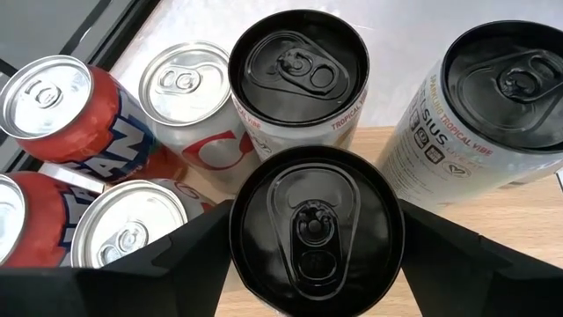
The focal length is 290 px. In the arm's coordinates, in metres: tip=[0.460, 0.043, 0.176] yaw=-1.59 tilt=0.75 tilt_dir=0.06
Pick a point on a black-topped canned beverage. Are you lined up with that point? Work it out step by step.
Black-topped canned beverage: at (318, 233)
Spot straight below the gripper: (310, 211)
Offset right in the picture: about 0.002 m
Offset up in the picture: about -0.012 m
Picture right, in the arm's axes = (cos(yaw), sin(yaw)) = (cos(-1.59), sin(-1.59)) = (-0.019, -1.000)
Picture up, in the arm's axes = (-sin(yaw), cos(yaw)) = (1.000, -0.019)
Move = offset right * picture right + offset up * picture up = 0.002 * (-0.019, -1.000) + (-0.012) * (1.000, -0.019) = (-0.012, -0.002) m
Target = tip + move = (0.460, 0.043) + (-0.012, -0.002) = (0.448, 0.041) m
Distance to move = sqrt((-0.012)^2 + (-0.002)^2) = 0.012 m
Lined up (within 0.02 m)? 0.012 < 0.02, so yes
